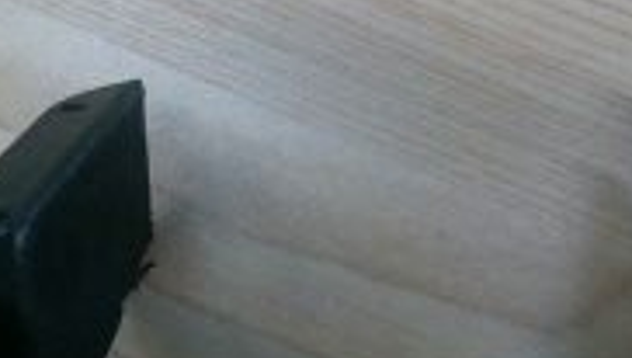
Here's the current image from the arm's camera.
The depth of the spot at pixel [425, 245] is 11 cm.
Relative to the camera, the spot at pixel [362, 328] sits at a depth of 10 cm.
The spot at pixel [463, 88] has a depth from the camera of 11 cm.
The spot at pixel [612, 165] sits 11 cm from the camera.
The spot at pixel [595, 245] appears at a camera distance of 10 cm.
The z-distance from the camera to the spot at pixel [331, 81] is 12 cm.
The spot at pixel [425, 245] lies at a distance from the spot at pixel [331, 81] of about 3 cm.
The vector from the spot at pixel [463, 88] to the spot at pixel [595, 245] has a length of 3 cm.
